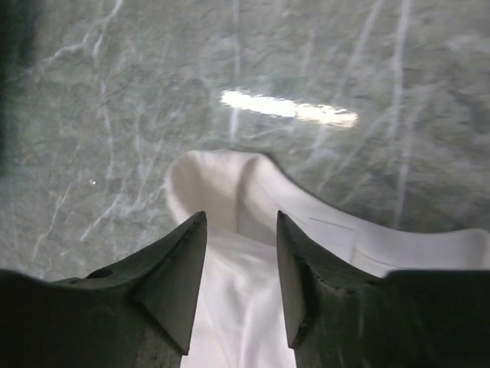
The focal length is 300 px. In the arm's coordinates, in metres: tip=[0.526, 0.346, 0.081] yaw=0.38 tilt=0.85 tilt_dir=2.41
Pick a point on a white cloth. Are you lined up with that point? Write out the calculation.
White cloth: at (240, 189)
Going straight down, the gripper lands at: (281, 200)
Gap right in the image: about -0.027 m
Gap up in the image: about 0.006 m
Image right, in the arm's axes = (cos(yaw), sin(yaw)) = (cos(0.38), sin(0.38)) = (0.929, 0.371)
Image up, in the arm's axes = (-sin(yaw), cos(yaw)) = (-0.371, 0.929)
Move = gap right * image right + gap up * image up = -0.027 * (0.929, 0.371) + 0.006 * (-0.371, 0.929) = (-0.027, -0.004) m
Goal = tip + move = (0.526, 0.346) + (-0.027, -0.004) = (0.499, 0.342) m
Length of the move = sqrt((-0.027)^2 + (-0.004)^2) = 0.027 m
Lined up (within 0.02 m)? 0.027 >= 0.02, so no
